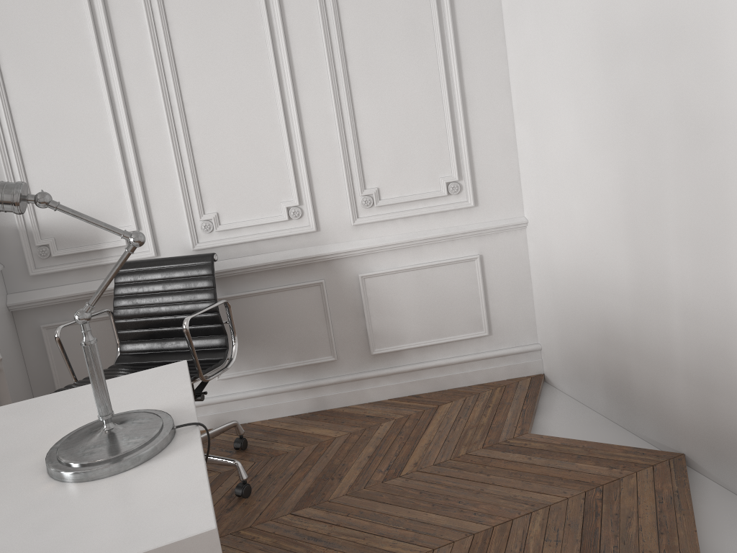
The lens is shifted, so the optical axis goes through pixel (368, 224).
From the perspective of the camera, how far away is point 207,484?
47.5 inches

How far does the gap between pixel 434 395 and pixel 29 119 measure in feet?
7.45

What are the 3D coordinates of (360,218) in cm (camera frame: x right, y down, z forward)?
(-4, -3, 301)

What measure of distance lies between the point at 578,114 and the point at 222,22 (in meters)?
1.59

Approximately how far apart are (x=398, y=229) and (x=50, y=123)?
165 cm

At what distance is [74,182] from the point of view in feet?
9.54

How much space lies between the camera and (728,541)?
1.94 metres

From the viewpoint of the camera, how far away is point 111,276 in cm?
136

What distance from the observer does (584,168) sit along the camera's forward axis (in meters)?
2.56

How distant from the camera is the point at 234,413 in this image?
3.11 meters

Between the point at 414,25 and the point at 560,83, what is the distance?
2.36 feet

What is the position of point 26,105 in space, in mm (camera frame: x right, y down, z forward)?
(-1528, -533, 2841)

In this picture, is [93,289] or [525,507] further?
[93,289]

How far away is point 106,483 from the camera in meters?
1.26

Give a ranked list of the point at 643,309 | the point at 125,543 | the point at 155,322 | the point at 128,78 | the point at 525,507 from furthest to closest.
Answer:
the point at 128,78 > the point at 155,322 > the point at 643,309 > the point at 525,507 > the point at 125,543

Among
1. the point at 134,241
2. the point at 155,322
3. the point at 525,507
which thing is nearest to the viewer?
the point at 134,241

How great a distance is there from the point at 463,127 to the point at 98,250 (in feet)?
5.89

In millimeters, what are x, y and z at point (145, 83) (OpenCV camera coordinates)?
(-1000, -636, 2856)

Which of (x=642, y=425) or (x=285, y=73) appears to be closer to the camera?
(x=642, y=425)

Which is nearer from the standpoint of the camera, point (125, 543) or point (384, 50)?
point (125, 543)

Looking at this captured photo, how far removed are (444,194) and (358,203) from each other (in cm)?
41

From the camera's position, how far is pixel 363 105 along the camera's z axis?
9.61 feet

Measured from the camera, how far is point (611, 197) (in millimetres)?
2445
